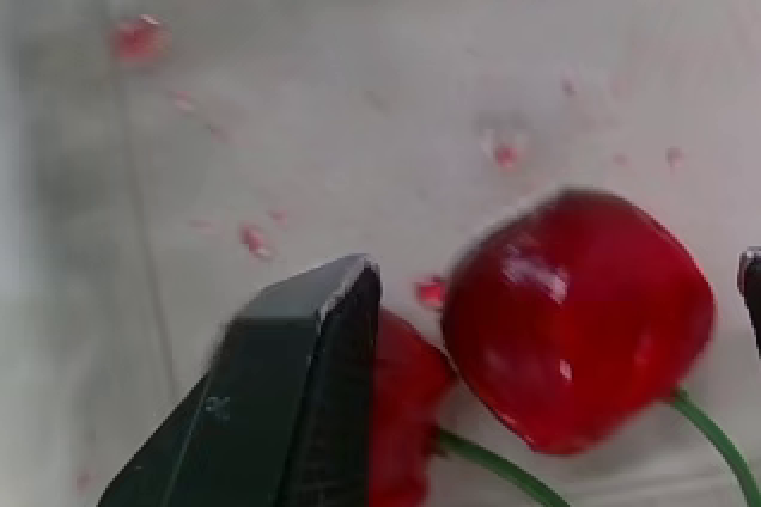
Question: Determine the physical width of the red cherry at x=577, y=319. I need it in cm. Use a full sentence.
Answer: The real-world width of the red cherry at x=577, y=319 is close to 3.2 cm.

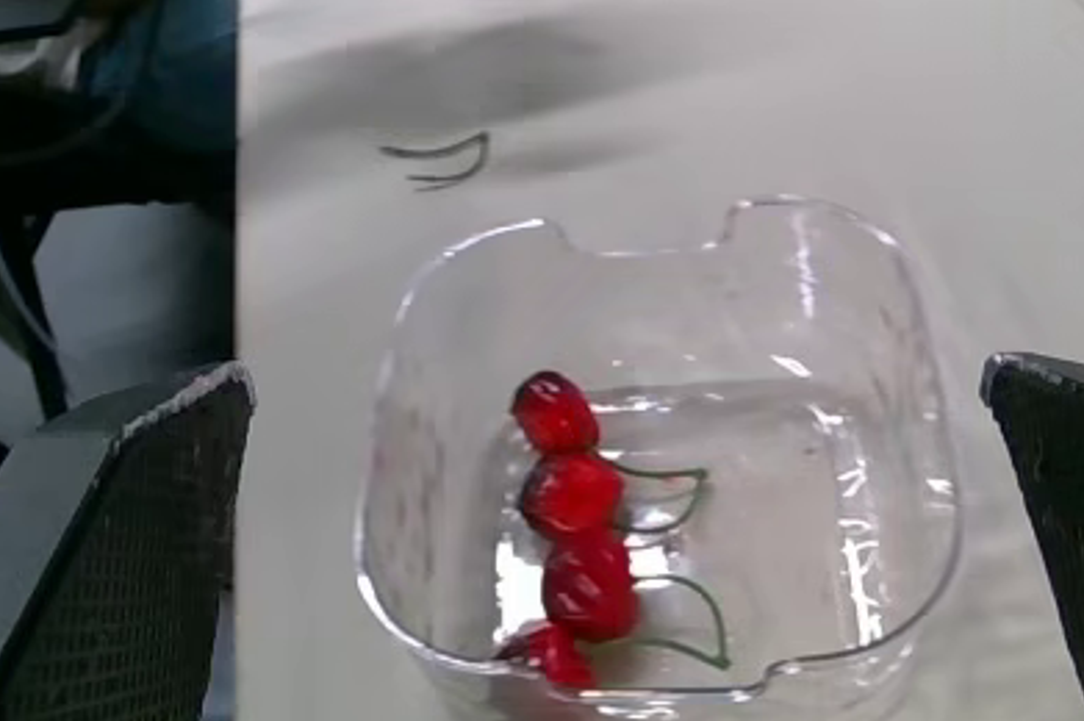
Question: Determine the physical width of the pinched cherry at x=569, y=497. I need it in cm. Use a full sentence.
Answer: The real-world width of the pinched cherry at x=569, y=497 is close to 3.2 cm.

